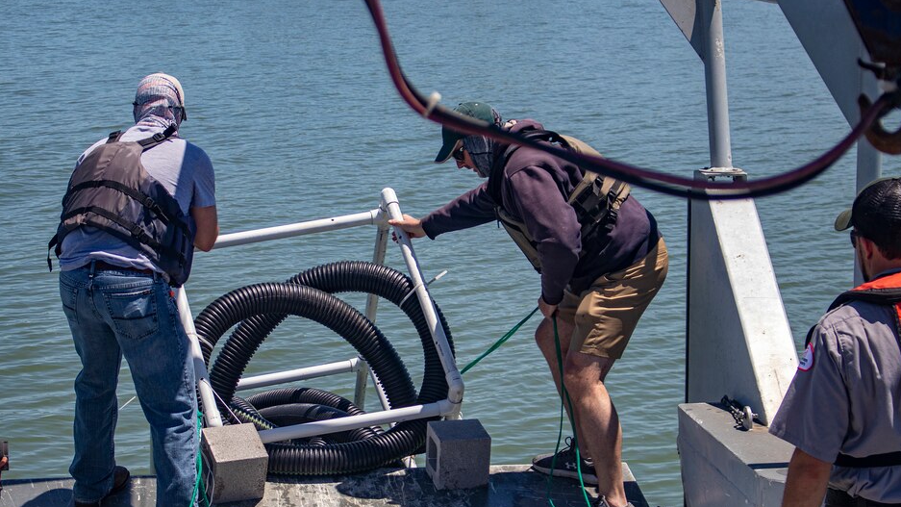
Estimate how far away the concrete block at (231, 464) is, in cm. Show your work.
Edges: (236, 424), (236, 504)
Actual span ≈ 30.4 cm
Span in the image = 504 - 424 = 80 px
Focal length ≈ 1130 px
Depth = focal length · actual span / span in the image = 1130 · 30.4 / 80 = 429.4 cm
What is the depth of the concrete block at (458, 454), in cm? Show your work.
Edges: (457, 419), (457, 490)
Actual span ≈ 28.5 cm
Span in the image = 490 - 419 = 71 px
Depth = focal length · actual span / span in the image = 1130 · 28.5 / 71 = 453.6 cm
